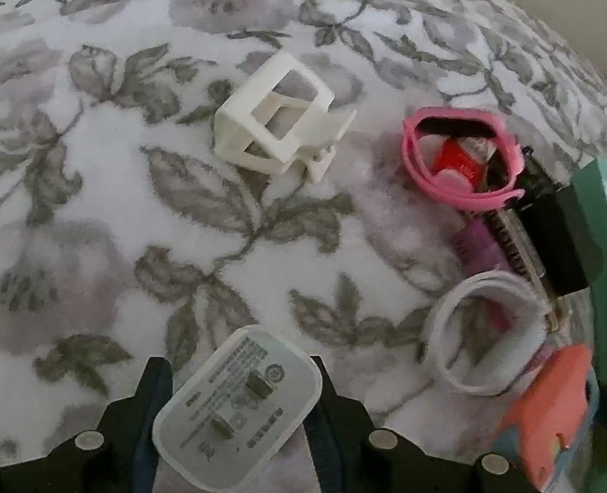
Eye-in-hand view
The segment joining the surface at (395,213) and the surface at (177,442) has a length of 13.9 cm.
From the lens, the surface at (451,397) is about 15.5 cm away.
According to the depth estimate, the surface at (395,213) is 18.0 cm from the camera.
